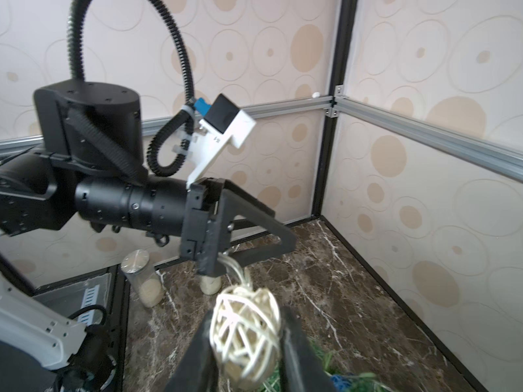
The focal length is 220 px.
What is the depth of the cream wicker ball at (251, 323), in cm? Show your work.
True size ~ 2.4 cm
Edge pixels: (210, 322), (279, 324)
Apparent size = sqrt((279 - 210)**2 + (324 - 322)**2) = 69 px
Distance = focal length * true size / apparent size = 220 * 2.4 / 69 = 7.7 cm
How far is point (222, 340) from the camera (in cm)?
7.4
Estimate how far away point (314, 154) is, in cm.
80.3
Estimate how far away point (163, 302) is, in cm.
63.1
